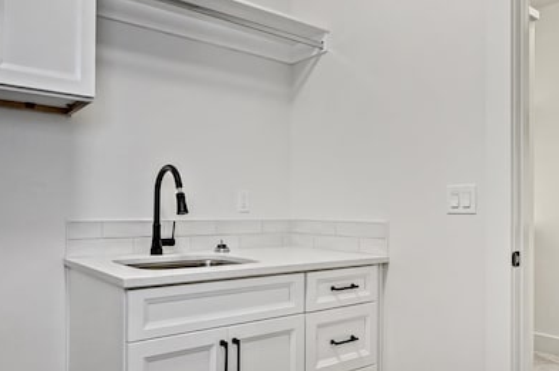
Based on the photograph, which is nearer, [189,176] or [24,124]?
[24,124]

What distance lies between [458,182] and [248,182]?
1.03m

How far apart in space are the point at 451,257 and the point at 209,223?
1096 millimetres

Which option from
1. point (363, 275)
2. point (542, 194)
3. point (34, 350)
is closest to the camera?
point (34, 350)

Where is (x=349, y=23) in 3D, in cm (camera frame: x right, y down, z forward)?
(34, -82, 246)

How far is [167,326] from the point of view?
146 cm

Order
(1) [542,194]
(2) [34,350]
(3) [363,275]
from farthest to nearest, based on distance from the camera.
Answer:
(1) [542,194], (3) [363,275], (2) [34,350]

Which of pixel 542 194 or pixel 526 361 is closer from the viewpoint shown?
pixel 526 361

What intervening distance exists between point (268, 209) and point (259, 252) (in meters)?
0.34

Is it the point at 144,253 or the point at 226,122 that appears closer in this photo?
the point at 144,253

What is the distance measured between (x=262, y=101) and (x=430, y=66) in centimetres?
89

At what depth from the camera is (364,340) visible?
2.14m

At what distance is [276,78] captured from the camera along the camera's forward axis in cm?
270

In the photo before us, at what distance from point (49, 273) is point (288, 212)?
135 cm

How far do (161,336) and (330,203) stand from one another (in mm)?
1289

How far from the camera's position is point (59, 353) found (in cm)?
182

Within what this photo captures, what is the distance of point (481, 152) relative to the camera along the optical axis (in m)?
1.95

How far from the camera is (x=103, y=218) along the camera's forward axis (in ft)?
6.44

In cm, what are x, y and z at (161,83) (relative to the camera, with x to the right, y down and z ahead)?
(-57, -49, 220)

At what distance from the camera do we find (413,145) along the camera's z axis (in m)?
2.18

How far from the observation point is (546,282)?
3.89m

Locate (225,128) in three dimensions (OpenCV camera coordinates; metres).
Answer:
(-0.29, -0.30, 2.45)

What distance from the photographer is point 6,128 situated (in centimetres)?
173
